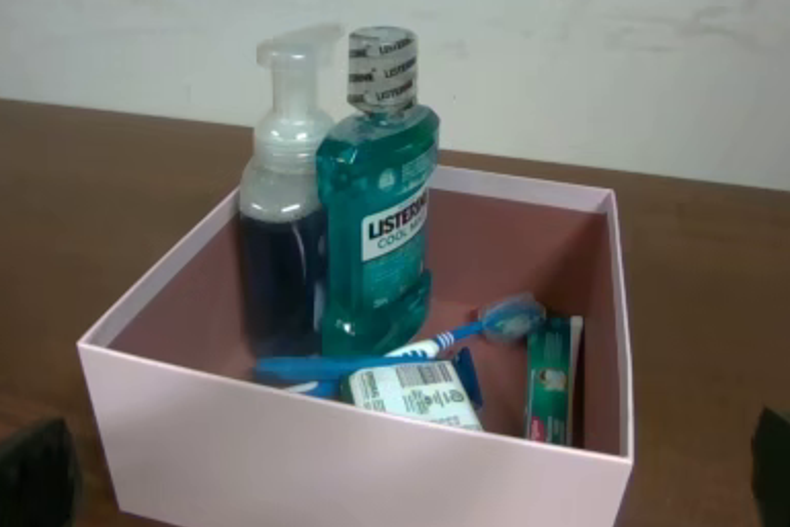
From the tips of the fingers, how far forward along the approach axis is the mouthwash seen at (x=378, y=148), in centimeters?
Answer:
Approximately 21.6 centimeters.
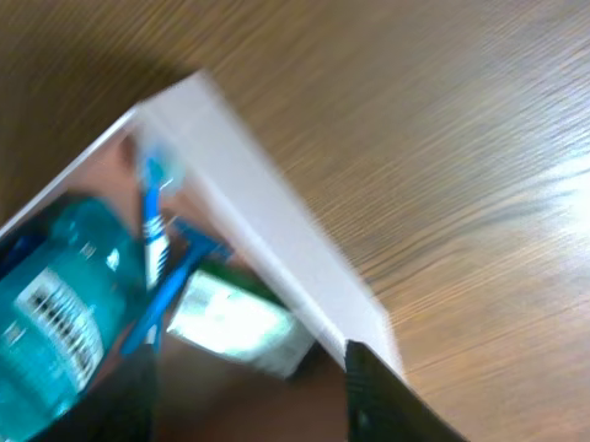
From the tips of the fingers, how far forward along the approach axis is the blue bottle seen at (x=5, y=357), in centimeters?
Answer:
Approximately 4.2 centimeters.
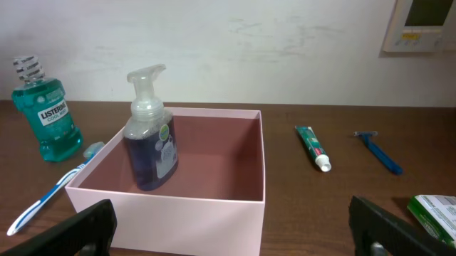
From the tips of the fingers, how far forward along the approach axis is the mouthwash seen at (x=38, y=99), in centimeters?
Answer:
Approximately 27.1 centimeters.
